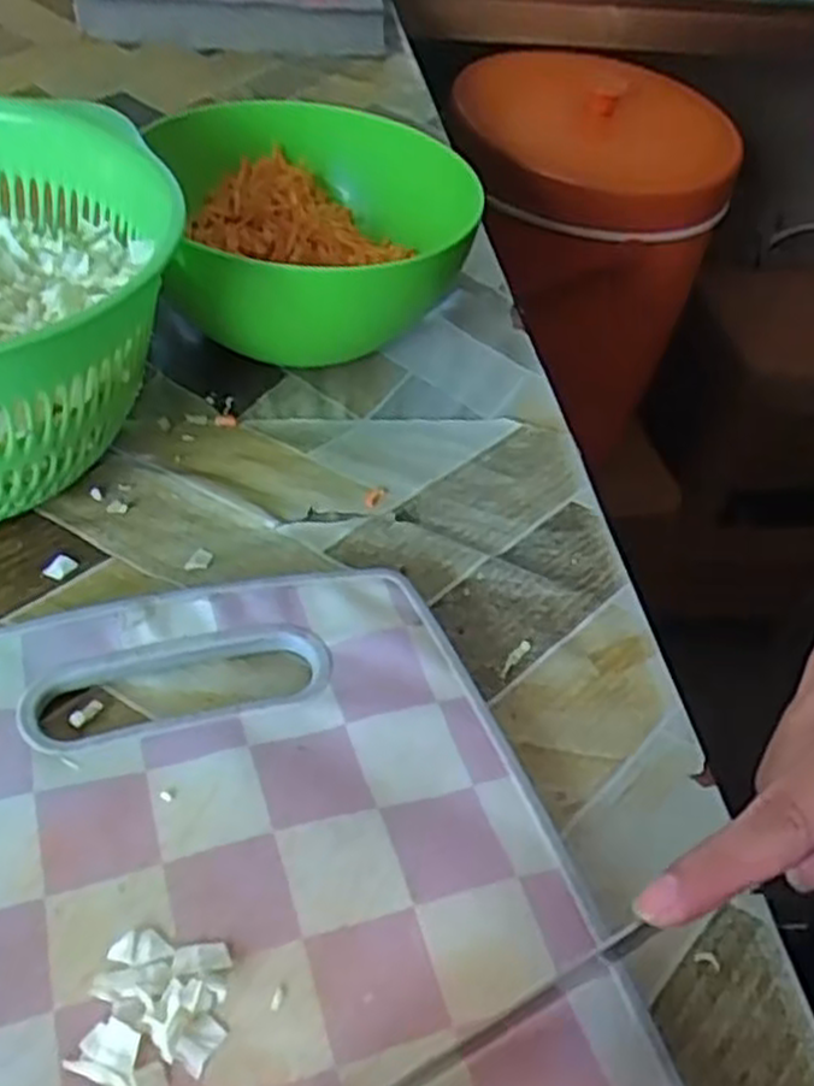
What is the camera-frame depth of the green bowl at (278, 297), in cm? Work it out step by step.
Edges: (182, 239), (475, 237)
True size across the view ≈ 16.0 cm
Size in the image = √((475 − 182)² + (239 − 237)²) = 293 px
Focal length ≈ 940 px
Distance from the camera = focal length × true size / size in the image = 940 × 16.0 / 293 = 51.3 cm
